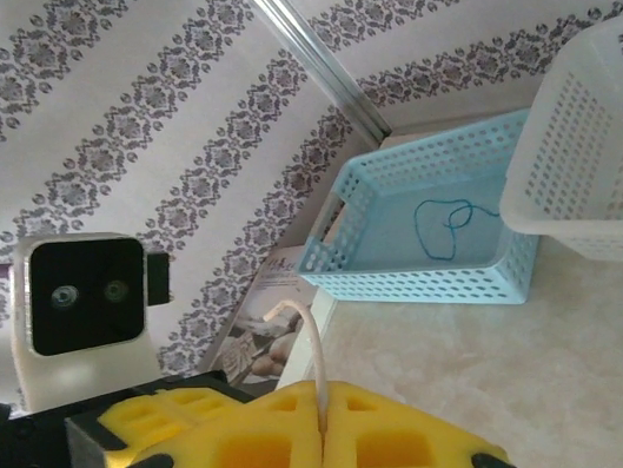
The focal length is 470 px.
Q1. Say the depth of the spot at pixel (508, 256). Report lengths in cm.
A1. The camera is 43 cm from the spot at pixel (508, 256).

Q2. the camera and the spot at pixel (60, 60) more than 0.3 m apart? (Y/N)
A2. Y

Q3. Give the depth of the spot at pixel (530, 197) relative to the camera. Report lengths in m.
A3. 0.42 m, roughly.

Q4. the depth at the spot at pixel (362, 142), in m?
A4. The depth is 0.89 m.

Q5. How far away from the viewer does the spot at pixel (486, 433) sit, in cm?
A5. That's 41 cm.

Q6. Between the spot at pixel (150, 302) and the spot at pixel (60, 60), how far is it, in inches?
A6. It's about 21 in.

